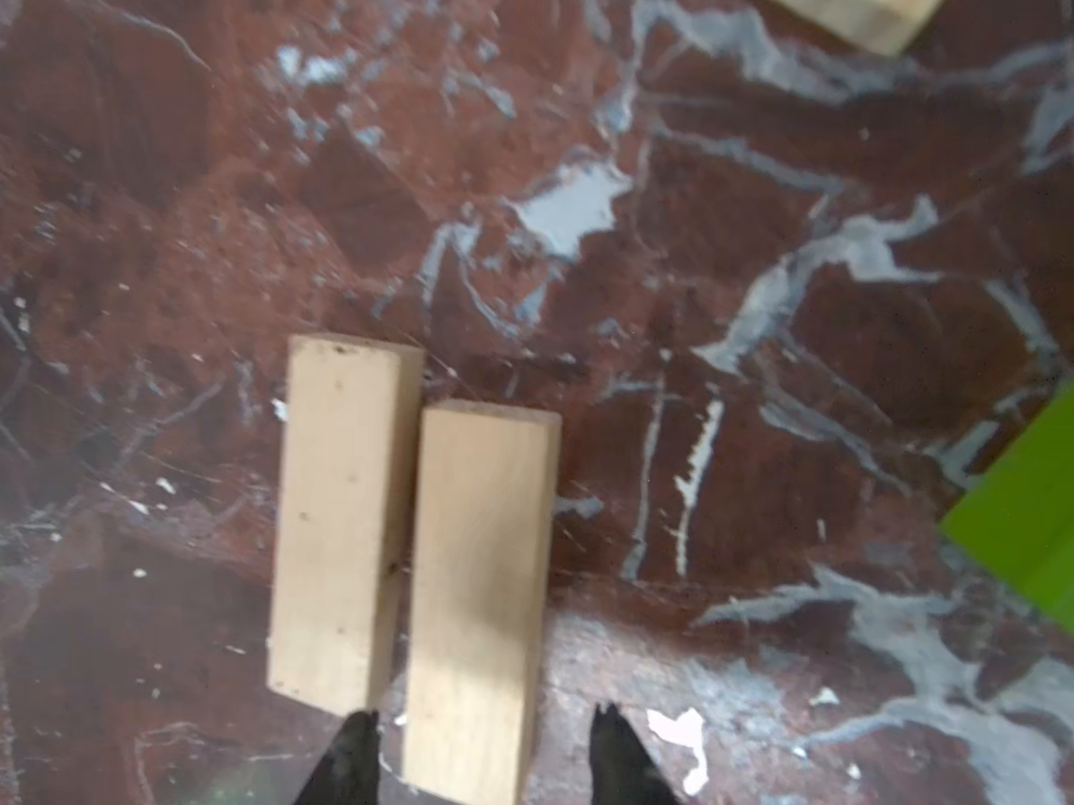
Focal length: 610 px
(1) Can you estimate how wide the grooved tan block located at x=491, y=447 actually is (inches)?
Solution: Around 1.0 inches across.
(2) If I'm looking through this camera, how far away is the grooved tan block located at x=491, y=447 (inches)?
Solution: Estimated at 4.5 inches.
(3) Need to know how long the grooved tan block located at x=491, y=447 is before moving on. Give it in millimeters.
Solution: 76 millimeters.
